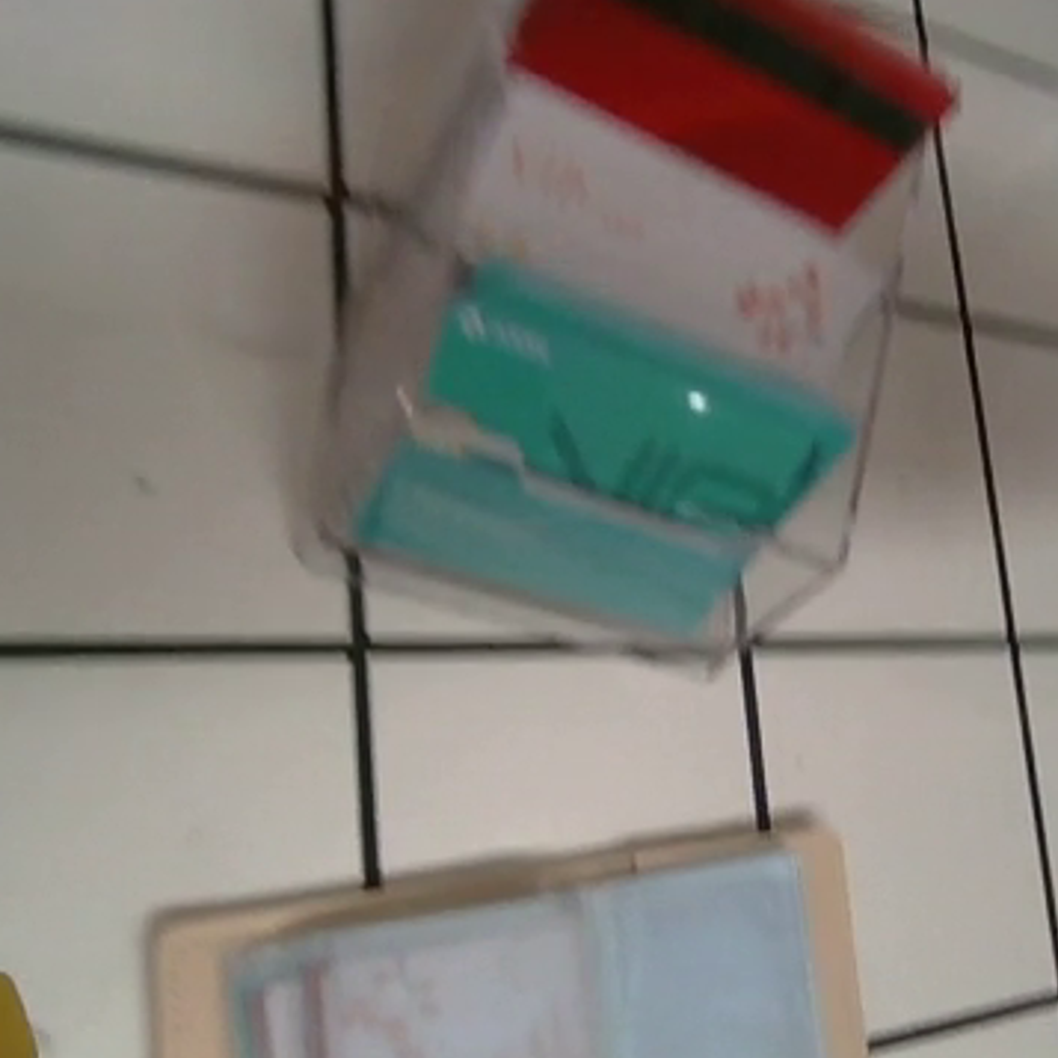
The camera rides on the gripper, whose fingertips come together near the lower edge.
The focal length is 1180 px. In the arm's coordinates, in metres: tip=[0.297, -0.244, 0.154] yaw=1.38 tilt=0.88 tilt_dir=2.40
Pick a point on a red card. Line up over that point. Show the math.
Red card: at (730, 48)
Going straight down, the gripper lands at: (182, 962)
Error right in the image ~ 0.074 m
Error up in the image ~ 0.175 m
Image right, in the arm's axes = (cos(yaw), sin(yaw)) = (cos(1.38), sin(1.38)) = (0.190, 0.982)
Image up, in the arm's axes = (-sin(yaw), cos(yaw)) = (-0.982, 0.190)
Move = error right * image right + error up * image up = 0.074 * (0.190, 0.982) + 0.175 * (-0.982, 0.190) = (-0.158, 0.106) m
Goal = tip + move = (0.297, -0.244) + (-0.158, 0.106) = (0.139, -0.138) m
Length of the move = sqrt((-0.158)**2 + 0.106**2) = 0.190 m
Lined up already (within 0.02 m)? 0.190 >= 0.02, so no
